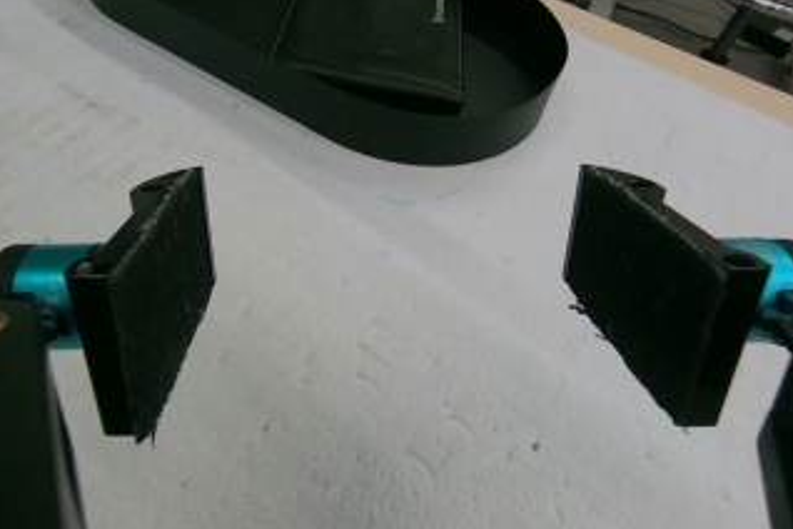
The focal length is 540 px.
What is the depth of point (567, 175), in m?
0.26
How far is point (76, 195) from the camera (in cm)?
22.0
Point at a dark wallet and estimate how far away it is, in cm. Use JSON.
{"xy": [370, 31], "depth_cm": 28.9}
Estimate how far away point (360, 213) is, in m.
0.23
